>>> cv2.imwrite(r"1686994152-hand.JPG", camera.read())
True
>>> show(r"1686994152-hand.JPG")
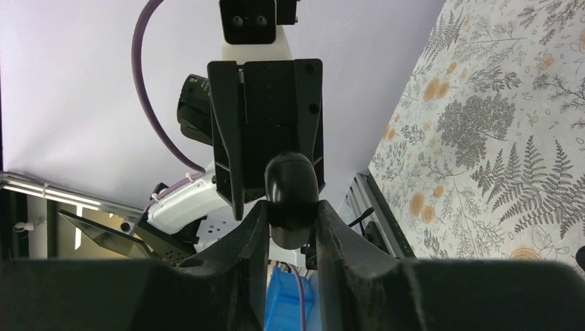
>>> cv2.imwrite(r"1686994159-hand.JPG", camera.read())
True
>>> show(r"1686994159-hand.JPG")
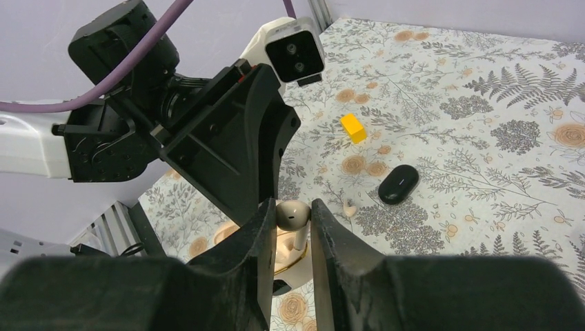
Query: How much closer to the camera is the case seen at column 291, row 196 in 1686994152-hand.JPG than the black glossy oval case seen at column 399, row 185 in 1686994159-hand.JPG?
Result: 28.5 centimeters
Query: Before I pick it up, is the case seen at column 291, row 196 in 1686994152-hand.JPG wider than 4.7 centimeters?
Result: no
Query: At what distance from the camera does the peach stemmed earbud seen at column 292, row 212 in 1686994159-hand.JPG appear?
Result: around 14.0 centimeters
